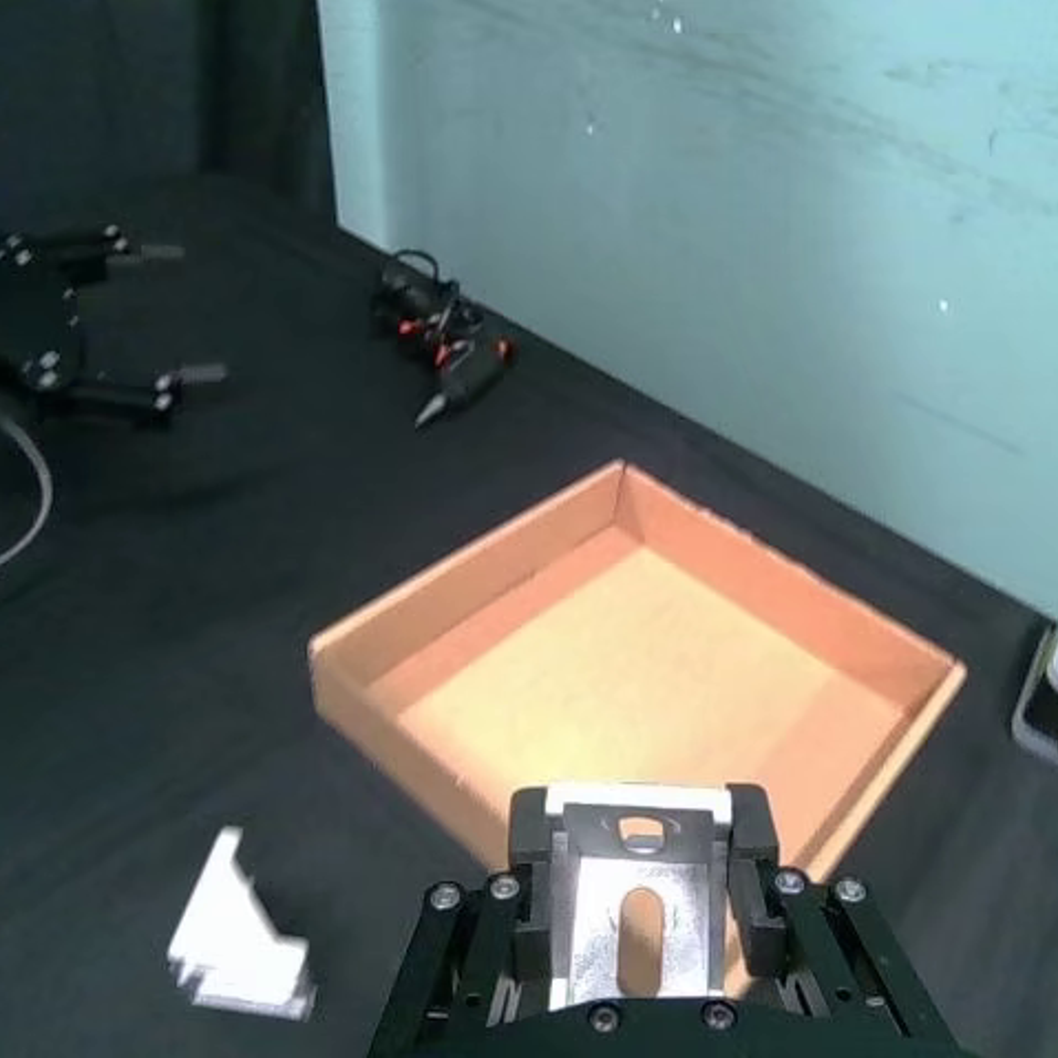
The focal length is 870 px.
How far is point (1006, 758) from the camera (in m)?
0.40
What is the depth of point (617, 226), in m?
0.91
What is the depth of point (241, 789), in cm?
33.2
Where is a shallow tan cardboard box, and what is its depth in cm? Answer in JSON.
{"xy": [615, 637], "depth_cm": 42.2}
